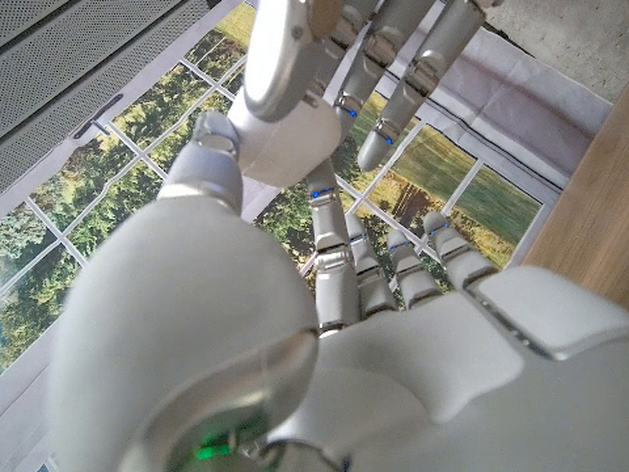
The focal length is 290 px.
1. I want to know how far the spot at pixel (514, 157) is from the camera.
Approximately 51.2 centimetres
2. The spot at pixel (17, 138) and the spot at pixel (539, 235): which of them is farther from the lens?
The spot at pixel (17, 138)
3. When you look at this photo, can you tell me which of the two, the spot at pixel (233, 155) or the spot at pixel (536, 28), is positioned farther away from the camera that took it?
The spot at pixel (536, 28)
